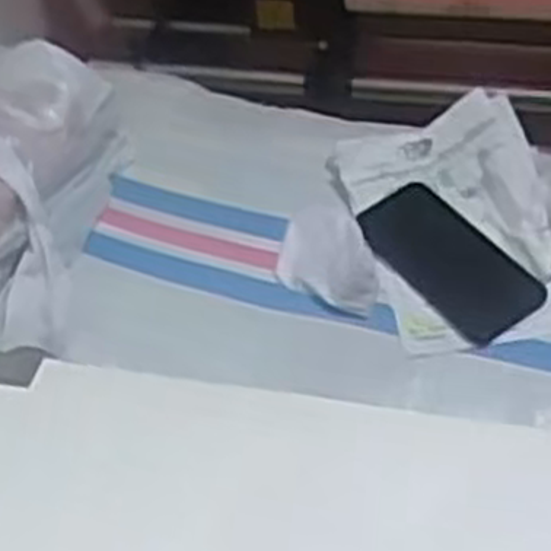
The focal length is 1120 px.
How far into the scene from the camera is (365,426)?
0.756 metres

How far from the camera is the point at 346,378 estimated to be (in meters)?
0.912

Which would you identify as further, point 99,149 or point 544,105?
point 544,105

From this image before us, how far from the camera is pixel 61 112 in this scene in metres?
1.001

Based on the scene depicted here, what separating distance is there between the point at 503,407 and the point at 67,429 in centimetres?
33.7

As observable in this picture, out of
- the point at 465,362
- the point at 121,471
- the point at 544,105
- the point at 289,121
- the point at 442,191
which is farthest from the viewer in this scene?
the point at 544,105

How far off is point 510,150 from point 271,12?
1109mm

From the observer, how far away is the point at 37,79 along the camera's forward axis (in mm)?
1019

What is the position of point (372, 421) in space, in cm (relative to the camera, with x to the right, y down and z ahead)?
(6.5, 9.9, 75.8)

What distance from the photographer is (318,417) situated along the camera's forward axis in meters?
0.763

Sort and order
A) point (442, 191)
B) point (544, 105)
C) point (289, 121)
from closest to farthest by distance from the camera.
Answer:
point (442, 191) < point (289, 121) < point (544, 105)

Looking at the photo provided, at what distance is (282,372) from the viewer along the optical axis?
3.044 feet

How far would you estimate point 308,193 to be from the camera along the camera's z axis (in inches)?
41.11

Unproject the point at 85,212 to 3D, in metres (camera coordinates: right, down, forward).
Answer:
(-0.171, -0.057, 1.005)

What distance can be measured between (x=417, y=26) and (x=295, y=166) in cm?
103.0

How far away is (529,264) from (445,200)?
4.10 inches

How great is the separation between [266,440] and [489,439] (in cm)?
14.7

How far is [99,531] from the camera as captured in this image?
0.729 m

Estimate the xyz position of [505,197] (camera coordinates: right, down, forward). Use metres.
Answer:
(0.199, -0.067, 0.987)

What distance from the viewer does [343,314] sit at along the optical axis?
937mm

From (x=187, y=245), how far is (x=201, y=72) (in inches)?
45.18

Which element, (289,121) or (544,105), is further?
(544,105)

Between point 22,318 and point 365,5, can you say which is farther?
point 365,5
